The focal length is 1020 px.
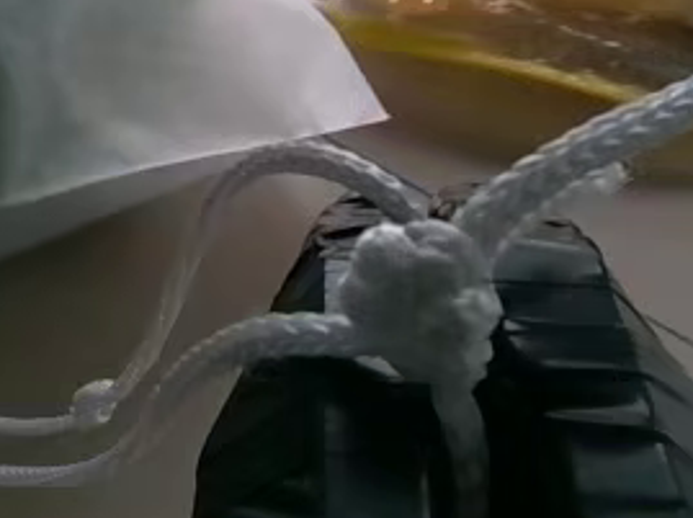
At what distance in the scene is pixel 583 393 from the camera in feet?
0.211

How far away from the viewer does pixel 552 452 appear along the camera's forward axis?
2.46 inches

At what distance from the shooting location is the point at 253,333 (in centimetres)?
7.1

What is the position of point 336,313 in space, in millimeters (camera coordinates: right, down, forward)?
(-1, 3, 69)

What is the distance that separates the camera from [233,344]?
7.4 centimetres

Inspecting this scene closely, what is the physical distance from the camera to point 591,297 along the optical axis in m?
0.070

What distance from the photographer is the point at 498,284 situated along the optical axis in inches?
2.80

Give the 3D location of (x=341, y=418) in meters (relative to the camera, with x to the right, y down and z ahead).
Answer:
(0.000, 0.010, 0.065)

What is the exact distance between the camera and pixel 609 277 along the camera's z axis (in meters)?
0.073

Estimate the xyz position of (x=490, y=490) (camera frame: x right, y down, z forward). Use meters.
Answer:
(0.009, 0.015, 0.068)

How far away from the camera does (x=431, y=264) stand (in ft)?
0.215

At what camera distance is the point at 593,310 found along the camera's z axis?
7.0cm
